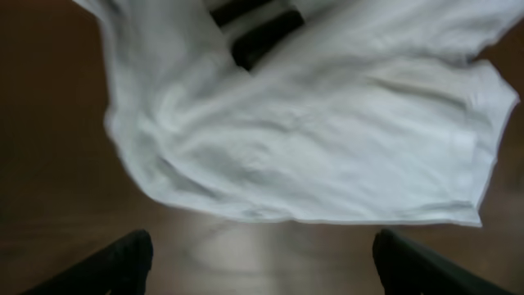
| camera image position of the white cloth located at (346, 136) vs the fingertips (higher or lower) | higher |
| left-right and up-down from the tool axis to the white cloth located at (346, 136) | 0.073 meters to the right; 0.021 meters down |
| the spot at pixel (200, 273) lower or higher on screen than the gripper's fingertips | lower |
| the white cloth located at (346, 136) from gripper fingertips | 0.162 meters |
